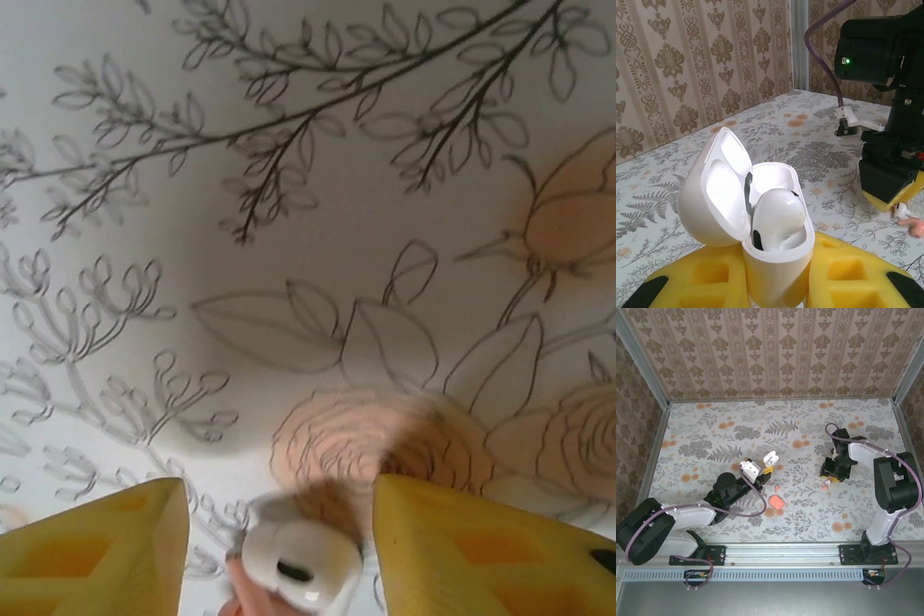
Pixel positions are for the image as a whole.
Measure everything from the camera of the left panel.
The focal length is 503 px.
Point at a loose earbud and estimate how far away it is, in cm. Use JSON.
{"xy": [303, 558], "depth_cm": 9.7}
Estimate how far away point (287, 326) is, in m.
0.082
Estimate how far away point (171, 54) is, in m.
0.067
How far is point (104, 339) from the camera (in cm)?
9.3
